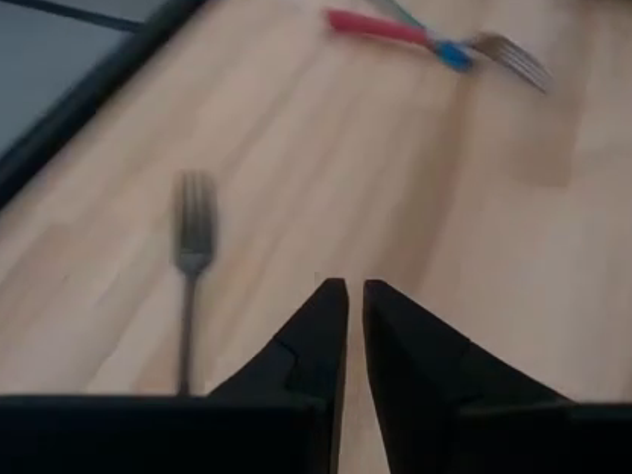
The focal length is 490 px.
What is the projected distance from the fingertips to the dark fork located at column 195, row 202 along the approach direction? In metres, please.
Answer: ~0.211 metres
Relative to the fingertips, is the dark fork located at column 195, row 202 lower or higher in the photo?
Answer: Higher
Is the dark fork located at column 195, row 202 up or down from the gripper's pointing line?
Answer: Down
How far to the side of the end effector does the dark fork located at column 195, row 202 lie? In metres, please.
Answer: Left 0.091 metres
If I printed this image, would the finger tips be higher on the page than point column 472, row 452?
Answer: Yes
